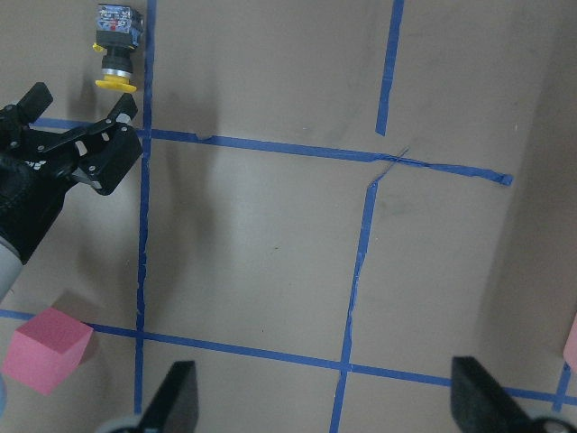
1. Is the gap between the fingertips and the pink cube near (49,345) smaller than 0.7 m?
Yes
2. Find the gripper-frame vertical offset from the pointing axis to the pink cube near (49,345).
Down by 0.109 m
